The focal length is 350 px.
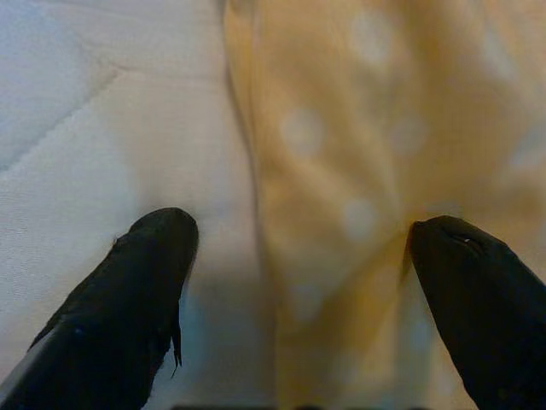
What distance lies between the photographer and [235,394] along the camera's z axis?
102 millimetres

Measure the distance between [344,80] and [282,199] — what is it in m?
0.032

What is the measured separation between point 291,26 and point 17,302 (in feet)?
0.320

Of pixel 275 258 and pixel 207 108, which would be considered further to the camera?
pixel 207 108

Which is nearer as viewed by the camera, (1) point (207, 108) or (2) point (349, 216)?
(2) point (349, 216)

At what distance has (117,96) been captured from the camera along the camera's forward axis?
0.106m

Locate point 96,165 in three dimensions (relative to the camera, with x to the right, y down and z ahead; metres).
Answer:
(-0.052, -0.012, 0.100)

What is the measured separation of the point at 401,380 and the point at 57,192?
11.1cm

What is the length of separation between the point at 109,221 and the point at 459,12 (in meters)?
0.107

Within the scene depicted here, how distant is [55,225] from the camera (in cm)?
9.5

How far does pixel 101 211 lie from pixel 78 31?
0.059m

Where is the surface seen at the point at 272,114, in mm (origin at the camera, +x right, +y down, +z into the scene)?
(-1, -22, 84)

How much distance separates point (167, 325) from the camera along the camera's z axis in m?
0.077

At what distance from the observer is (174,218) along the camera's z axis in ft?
0.303

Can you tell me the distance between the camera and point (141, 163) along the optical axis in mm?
103

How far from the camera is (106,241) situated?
9.8 centimetres

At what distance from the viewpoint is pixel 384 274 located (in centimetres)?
9.6

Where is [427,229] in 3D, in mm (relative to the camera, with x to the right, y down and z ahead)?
(38, 5, 88)

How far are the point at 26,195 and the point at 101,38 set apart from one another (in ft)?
0.178

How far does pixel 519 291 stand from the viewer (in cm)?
6.4
